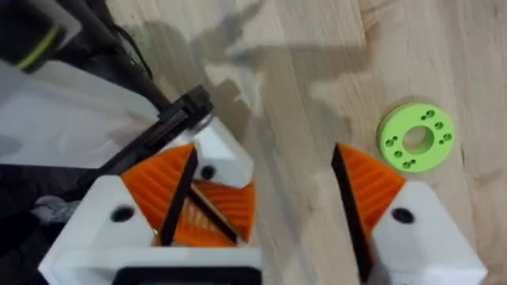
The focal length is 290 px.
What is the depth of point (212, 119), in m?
0.200
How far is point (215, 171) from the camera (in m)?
0.216
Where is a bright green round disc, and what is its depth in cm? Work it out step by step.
Location: (416, 158)
Opposite edges: (378, 137), (454, 137)
Span in pixels = 454 − 378 = 76 px
Real span ≈ 9.1 cm
Distance from the camera = focal length × real span ÷ span in pixels = 290 × 9.1 ÷ 76 = 34.7 cm
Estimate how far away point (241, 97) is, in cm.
37.8
